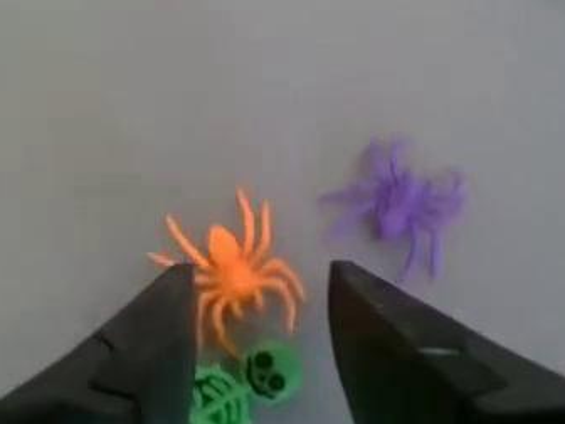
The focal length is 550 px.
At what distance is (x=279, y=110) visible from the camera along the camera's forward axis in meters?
0.131

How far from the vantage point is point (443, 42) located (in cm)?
14.4

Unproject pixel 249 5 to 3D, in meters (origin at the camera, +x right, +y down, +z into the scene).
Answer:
(-0.008, -0.051, 0.135)

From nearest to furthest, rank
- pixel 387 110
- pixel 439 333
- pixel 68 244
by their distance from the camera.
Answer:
pixel 439 333 < pixel 68 244 < pixel 387 110

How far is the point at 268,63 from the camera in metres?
0.133

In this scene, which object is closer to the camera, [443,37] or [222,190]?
[222,190]

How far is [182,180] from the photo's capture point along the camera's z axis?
122 millimetres

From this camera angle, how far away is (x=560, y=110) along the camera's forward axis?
148mm

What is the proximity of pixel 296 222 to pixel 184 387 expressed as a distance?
49 millimetres

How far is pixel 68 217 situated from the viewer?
115 millimetres

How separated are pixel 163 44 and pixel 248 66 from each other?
21mm

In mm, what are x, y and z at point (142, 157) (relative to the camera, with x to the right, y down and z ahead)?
(-32, -12, 121)

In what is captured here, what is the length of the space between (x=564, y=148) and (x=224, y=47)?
88mm

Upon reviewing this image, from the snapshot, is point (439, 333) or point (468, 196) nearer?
point (439, 333)

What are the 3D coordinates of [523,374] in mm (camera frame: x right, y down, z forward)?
(28, 19, 69)

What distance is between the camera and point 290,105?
0.433ft

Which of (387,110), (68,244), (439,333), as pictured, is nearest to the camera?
(439,333)

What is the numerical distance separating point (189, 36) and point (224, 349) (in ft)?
0.242

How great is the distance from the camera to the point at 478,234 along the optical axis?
5.36 inches

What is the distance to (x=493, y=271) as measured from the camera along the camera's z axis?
135 millimetres

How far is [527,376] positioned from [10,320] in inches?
3.69

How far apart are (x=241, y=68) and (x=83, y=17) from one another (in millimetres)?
40
